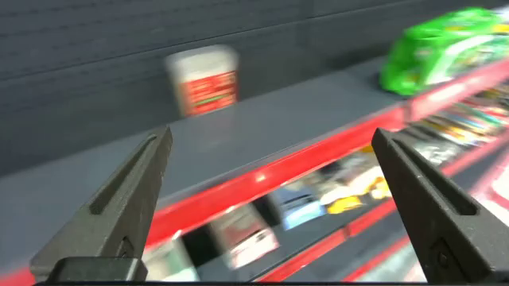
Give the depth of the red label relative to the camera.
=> ~0.377 m
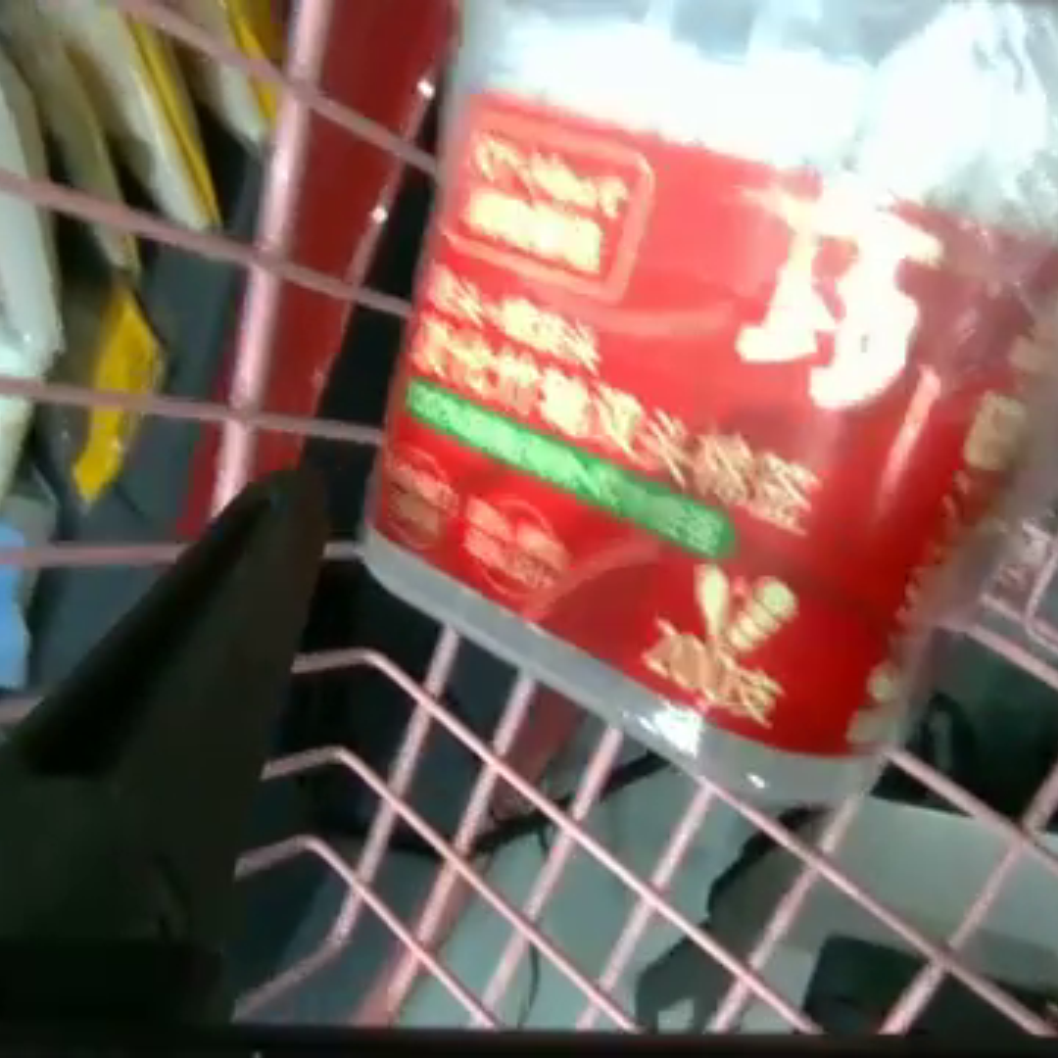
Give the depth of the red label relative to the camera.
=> ~0.138 m
